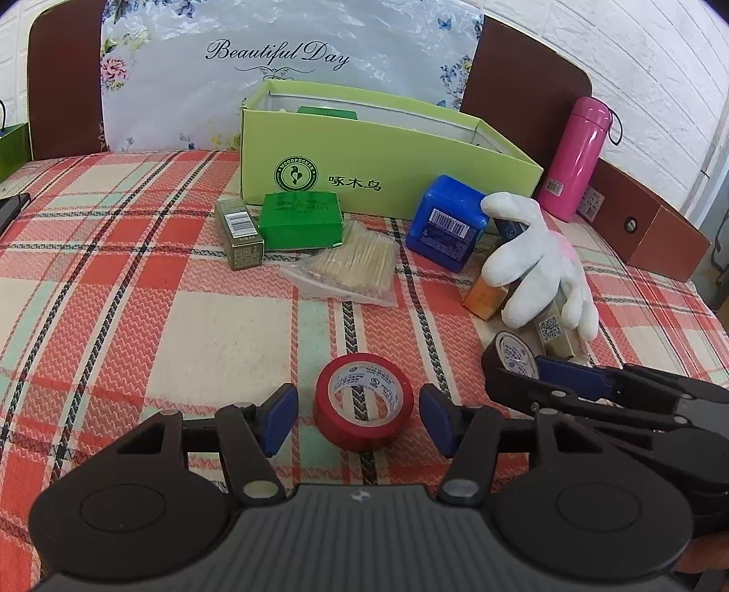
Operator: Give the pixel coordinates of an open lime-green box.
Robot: [391, 150]
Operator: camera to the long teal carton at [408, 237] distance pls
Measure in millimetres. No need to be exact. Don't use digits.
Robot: Not in frame
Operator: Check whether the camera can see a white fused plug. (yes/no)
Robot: No
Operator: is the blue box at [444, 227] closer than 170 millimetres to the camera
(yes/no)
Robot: No
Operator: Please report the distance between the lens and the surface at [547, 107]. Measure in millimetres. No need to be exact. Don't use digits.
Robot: Three hundred seventy-three millimetres
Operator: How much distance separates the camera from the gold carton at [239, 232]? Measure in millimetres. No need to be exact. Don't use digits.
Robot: Two hundred fourteen millimetres
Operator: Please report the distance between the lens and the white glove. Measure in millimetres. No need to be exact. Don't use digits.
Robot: Two hundred nineteen millimetres
